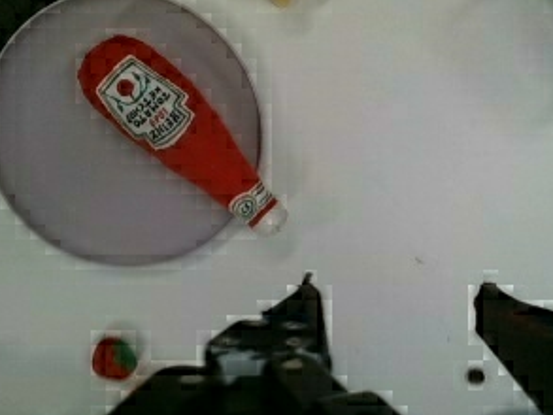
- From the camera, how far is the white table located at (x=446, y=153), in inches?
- ~20.5 inches
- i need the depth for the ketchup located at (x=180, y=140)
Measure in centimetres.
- ~46.8 centimetres
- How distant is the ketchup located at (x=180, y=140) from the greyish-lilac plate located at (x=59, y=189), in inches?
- ~5.2 inches
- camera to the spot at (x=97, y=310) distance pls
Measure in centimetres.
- ~52.1 centimetres
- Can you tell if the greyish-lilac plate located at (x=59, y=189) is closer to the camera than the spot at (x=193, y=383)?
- No
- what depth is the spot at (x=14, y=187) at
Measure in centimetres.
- ~52.3 centimetres
